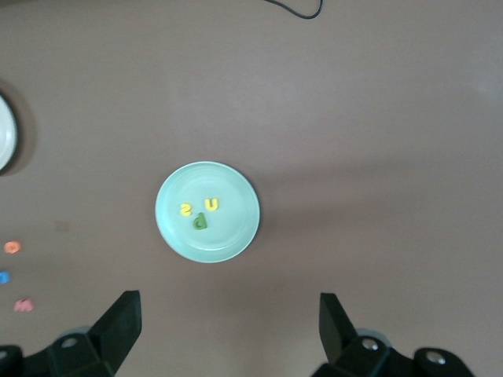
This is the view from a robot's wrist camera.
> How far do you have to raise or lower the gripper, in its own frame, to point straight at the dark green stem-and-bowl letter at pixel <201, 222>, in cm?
The gripper's vertical error to the dark green stem-and-bowl letter at pixel <201, 222>, expressed in its own frame, is 5.5 centimeters down.
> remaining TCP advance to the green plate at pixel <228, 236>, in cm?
The approach-axis offset between the TCP and the green plate at pixel <228, 236> is 43.1 centimeters.
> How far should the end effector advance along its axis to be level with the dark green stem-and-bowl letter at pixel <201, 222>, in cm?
In the pointing direction, the distance still to close between the jaws and the dark green stem-and-bowl letter at pixel <201, 222> is 43.3 centimeters.
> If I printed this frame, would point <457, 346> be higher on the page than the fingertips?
No.
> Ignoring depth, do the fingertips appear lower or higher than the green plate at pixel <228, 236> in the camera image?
The fingertips are lower in the camera image.
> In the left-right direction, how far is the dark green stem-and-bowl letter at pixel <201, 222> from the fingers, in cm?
The TCP must translate sideways to align with the dark green stem-and-bowl letter at pixel <201, 222>, by 8.7 centimeters left.
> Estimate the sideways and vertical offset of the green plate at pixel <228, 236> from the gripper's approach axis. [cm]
In the gripper frame, pointing the fingers straight at the green plate at pixel <228, 236> calls for a shift of 3.5 centimeters left and 8.2 centimeters down.
